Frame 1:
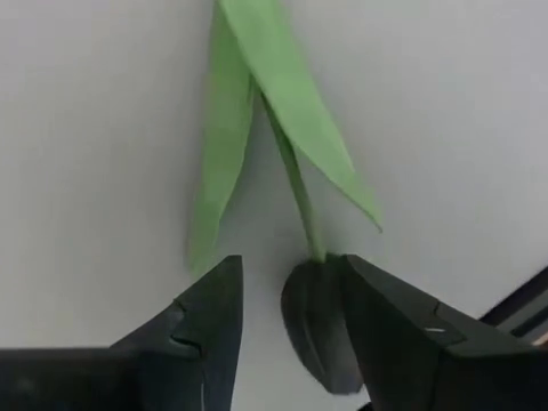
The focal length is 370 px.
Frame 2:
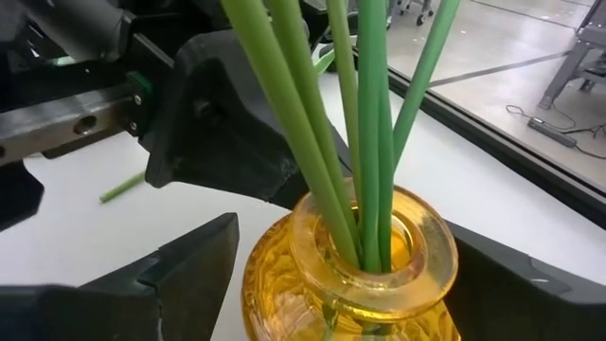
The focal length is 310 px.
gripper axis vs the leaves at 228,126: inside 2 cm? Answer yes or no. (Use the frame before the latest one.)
no
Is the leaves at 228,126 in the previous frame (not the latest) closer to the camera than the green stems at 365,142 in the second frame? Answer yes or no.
no
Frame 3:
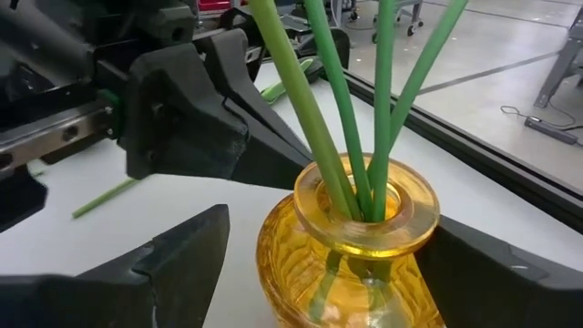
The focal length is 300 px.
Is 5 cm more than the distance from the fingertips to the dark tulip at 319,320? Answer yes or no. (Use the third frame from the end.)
yes
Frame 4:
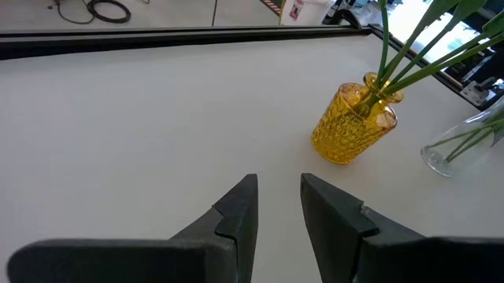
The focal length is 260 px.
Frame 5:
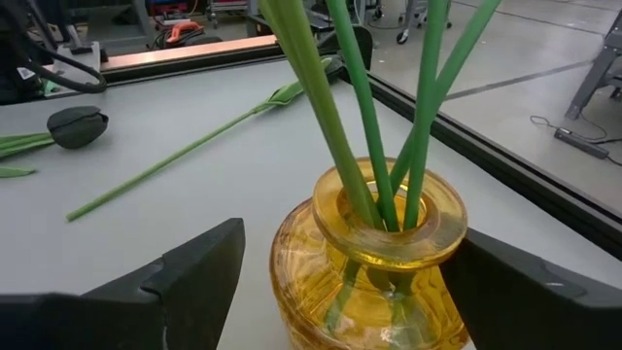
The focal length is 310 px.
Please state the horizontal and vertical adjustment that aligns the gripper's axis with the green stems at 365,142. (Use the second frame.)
right by 0.4 cm, up by 3.7 cm
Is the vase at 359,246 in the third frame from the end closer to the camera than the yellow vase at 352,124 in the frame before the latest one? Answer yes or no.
yes
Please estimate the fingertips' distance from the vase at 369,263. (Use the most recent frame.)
2.5 cm
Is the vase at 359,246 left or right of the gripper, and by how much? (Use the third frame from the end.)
right by 0.8 cm
